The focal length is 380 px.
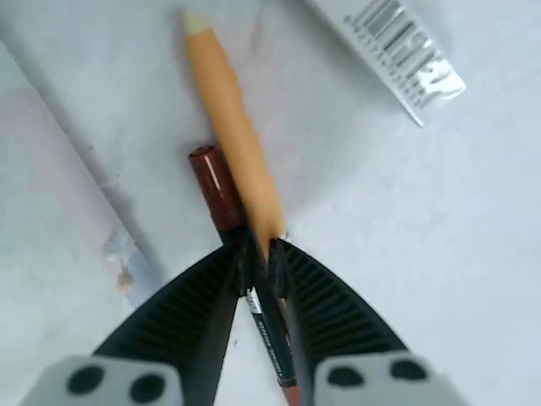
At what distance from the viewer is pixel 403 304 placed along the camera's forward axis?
0.170 m

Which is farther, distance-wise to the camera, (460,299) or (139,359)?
(460,299)

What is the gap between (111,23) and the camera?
115 millimetres

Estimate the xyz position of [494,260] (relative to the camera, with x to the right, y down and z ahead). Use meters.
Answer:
(0.089, 0.023, 0.158)

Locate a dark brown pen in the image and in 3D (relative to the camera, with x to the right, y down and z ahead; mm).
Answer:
(216,187), at (-21, -5, 127)

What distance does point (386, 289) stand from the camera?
0.166 meters

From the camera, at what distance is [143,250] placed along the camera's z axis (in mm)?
155

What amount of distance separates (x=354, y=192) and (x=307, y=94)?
0.134 ft

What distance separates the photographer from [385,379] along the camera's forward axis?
0.077 meters

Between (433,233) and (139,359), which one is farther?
(433,233)

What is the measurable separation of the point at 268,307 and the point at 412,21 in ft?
0.354

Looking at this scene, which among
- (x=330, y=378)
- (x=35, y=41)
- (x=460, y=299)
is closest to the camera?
(x=330, y=378)

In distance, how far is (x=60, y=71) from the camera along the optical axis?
0.396ft

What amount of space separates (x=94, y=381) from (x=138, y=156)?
8.1 cm

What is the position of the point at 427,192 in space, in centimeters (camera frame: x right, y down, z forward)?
(5.5, -0.4, 14.3)

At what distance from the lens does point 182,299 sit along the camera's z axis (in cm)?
10.1

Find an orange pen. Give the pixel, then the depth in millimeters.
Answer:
(232, 119), 120 millimeters

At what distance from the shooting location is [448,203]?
145 millimetres

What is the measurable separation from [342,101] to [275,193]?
41 mm
